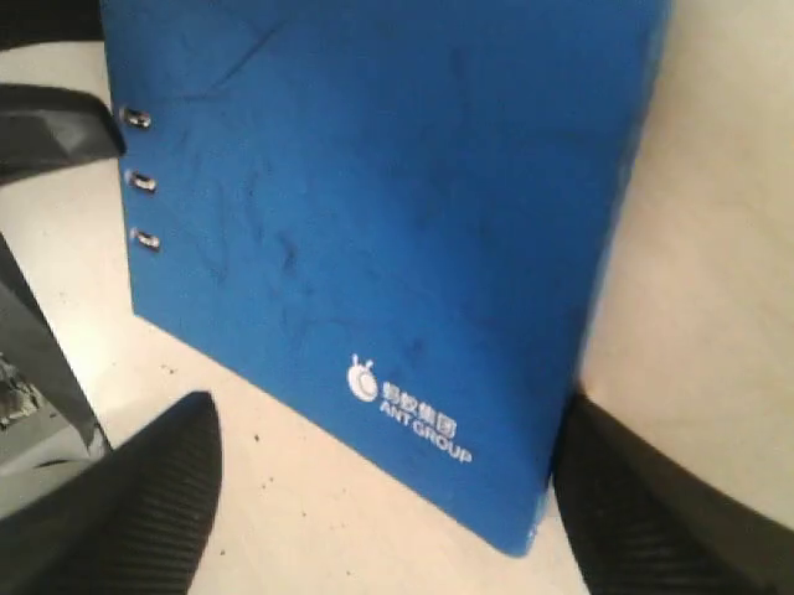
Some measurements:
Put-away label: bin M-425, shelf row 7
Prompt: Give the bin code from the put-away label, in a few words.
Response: M-425

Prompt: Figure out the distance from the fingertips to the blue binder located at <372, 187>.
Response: 4.9 centimeters

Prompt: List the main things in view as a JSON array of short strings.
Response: ["blue binder or notebook", "black gripper fingers", "pale speckled surface"]

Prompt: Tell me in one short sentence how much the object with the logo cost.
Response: I can't tell its price from the photo.

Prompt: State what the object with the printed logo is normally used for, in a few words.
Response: holding papers or notes

